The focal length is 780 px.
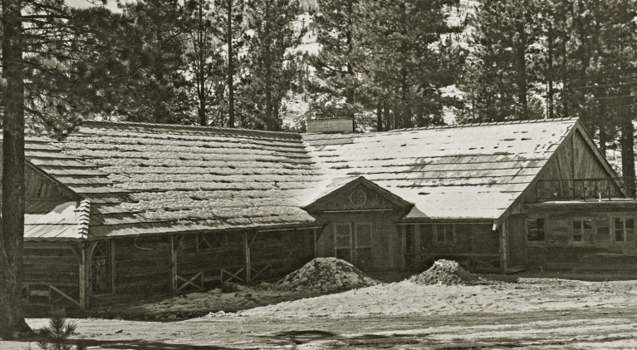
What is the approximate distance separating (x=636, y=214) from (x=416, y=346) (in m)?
16.4

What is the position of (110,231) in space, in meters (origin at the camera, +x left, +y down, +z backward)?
(5.64, 1.53, -21.22)

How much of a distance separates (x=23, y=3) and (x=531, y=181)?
1823 cm

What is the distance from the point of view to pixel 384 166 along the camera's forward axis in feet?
104

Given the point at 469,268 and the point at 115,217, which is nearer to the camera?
the point at 115,217

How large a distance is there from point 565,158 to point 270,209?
12.0 meters

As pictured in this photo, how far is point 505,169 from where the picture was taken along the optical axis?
2880 centimetres

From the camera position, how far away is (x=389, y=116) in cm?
5000

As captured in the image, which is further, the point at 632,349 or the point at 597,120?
the point at 597,120

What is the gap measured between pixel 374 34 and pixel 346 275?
24.5 metres

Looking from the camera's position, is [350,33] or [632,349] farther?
[350,33]

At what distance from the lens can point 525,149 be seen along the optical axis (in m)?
29.7

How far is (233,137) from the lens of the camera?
3216cm

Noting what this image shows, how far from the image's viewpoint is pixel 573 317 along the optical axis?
16766 mm

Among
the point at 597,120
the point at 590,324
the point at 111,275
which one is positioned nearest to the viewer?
the point at 590,324

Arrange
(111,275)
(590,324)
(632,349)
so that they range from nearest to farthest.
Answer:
(632,349) < (590,324) < (111,275)

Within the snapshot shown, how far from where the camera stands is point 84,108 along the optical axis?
1616 cm

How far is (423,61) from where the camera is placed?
46.7 m

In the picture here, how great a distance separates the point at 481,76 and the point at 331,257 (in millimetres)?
24241

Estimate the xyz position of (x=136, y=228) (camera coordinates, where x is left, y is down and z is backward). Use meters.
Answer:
(5.14, 1.50, -22.08)

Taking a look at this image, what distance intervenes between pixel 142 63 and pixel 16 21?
2588mm

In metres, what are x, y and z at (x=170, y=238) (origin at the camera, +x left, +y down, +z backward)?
(4.47, 1.91, -23.59)

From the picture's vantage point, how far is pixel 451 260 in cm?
2684
